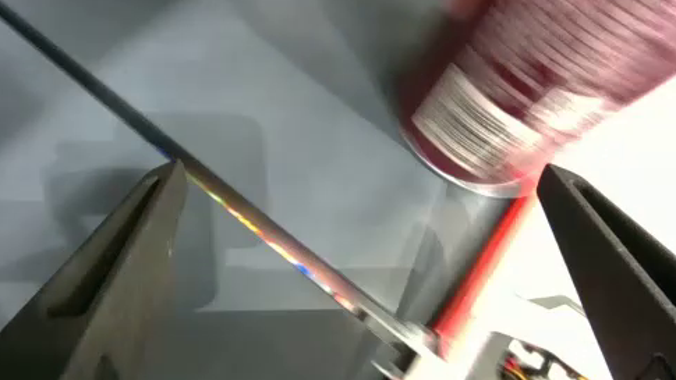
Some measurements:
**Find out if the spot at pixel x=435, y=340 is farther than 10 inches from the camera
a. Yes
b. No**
b. No

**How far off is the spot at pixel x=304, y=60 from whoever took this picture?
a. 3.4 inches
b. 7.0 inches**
b. 7.0 inches

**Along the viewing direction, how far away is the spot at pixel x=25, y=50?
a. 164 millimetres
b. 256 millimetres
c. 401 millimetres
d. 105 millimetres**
a. 164 millimetres

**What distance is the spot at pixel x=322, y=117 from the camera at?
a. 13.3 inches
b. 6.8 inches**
b. 6.8 inches

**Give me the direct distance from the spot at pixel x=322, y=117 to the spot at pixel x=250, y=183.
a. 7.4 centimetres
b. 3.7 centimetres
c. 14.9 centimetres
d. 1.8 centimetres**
b. 3.7 centimetres

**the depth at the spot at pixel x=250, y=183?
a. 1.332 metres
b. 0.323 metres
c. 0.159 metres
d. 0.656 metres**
c. 0.159 metres

